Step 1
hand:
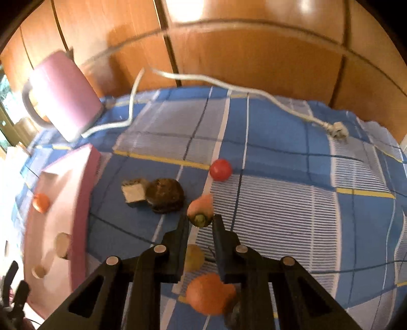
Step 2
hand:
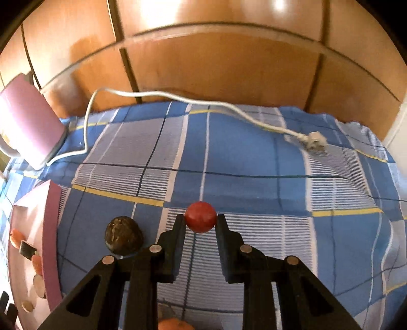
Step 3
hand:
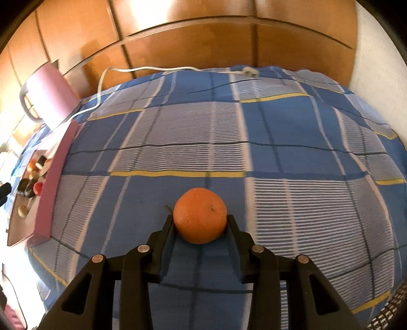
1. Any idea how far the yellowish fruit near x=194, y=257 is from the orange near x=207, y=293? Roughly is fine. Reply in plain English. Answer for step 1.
It's about 0.04 meters.
